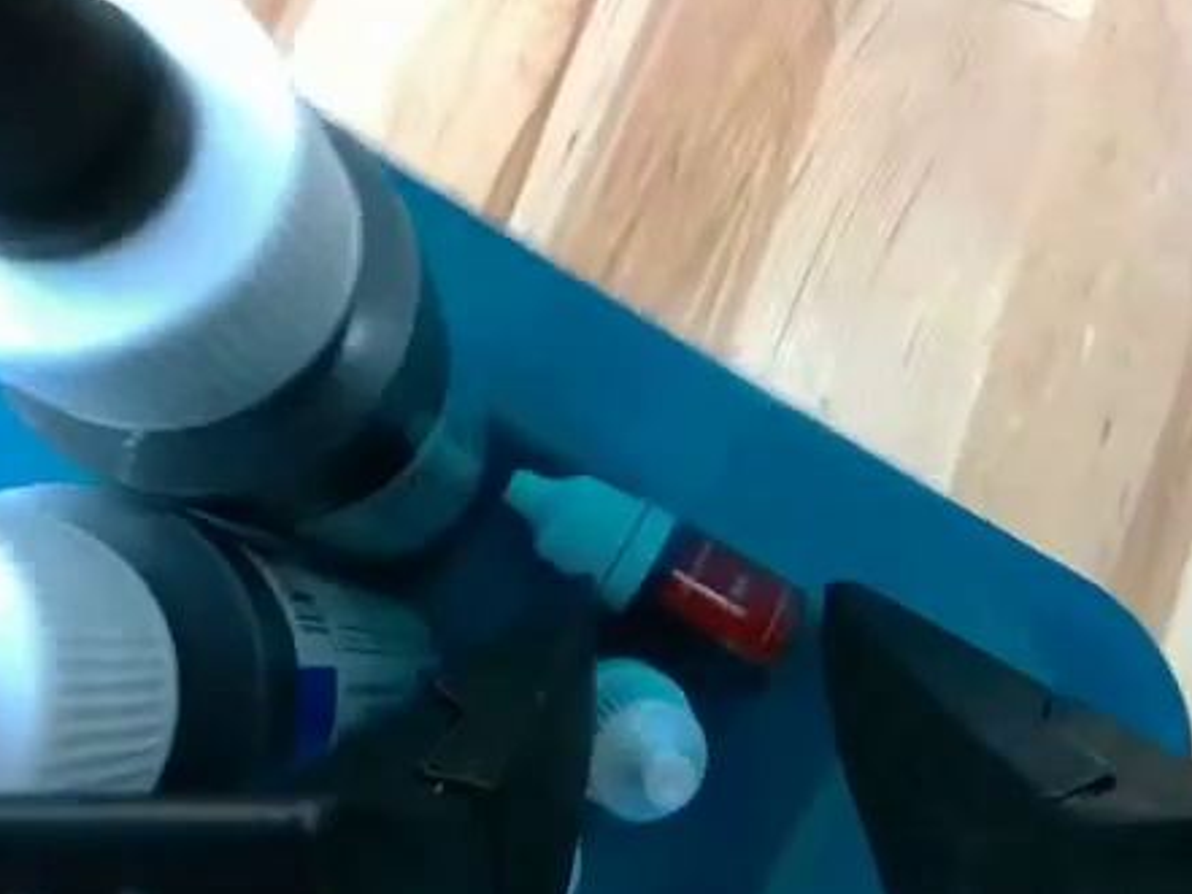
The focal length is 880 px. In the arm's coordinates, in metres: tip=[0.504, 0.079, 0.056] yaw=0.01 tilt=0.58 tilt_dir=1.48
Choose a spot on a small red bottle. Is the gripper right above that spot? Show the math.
Small red bottle: pixel (668, 573)
Spot straight below the gripper: (713, 630)
Gap right in the image ~ -0.006 m
Gap up in the image ~ 0.008 m
Image right, in the arm's axes = (cos(yaw), sin(yaw)) = (cos(0.01), sin(0.01)) = (1.000, 0.010)
Image up, in the arm's axes = (-sin(yaw), cos(yaw)) = (-0.010, 1.000)
Move = gap right * image right + gap up * image up = -0.006 * (1.000, 0.010) + 0.008 * (-0.010, 1.000) = (-0.006, 0.008) m
Goal = tip + move = (0.504, 0.079) + (-0.006, 0.008) = (0.498, 0.087) m
Distance to move = sqrt((-0.006)**2 + 0.008**2) = 0.010 m
Lined up (within 0.02 m)? 0.010 < 0.02, so yes
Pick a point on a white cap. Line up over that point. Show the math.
White cap: pixel (647, 735)
Spot straight below the gripper: (713, 630)
Gap right in the image ~ -0.010 m
Gap up in the image ~ -0.014 m
Image right, in the arm's axes = (cos(yaw), sin(yaw)) = (cos(0.01), sin(0.01)) = (1.000, 0.010)
Image up, in the arm's axes = (-sin(yaw), cos(yaw)) = (-0.010, 1.000)
Move = gap right * image right + gap up * image up = -0.010 * (1.000, 0.010) + (-0.014) * (-0.010, 1.000) = (-0.010, -0.014) m
Goal = tip + move = (0.504, 0.079) + (-0.010, -0.014) = (0.494, 0.065) m
Distance to move = sqrt((-0.010)**2 + (-0.014)**2) = 0.017 m
Lined up already (within 0.02 m)? 0.017 < 0.02, so yes
